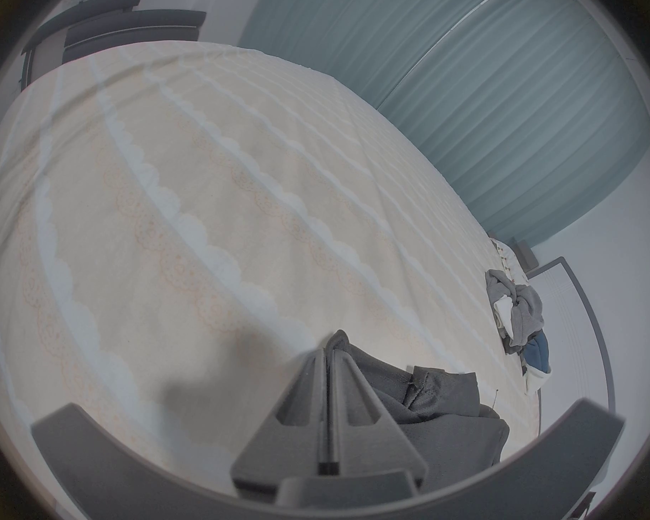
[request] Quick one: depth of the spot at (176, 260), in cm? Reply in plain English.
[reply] 8.1 centimeters.
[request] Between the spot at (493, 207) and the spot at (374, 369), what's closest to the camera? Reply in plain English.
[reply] The spot at (374, 369), I think.
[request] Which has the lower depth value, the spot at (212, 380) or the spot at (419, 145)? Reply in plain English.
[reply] That would be the spot at (212, 380).
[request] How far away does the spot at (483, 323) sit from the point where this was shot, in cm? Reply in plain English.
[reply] Close to 26.7 centimeters.
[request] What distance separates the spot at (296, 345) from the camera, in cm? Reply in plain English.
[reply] That's 9.6 centimeters.
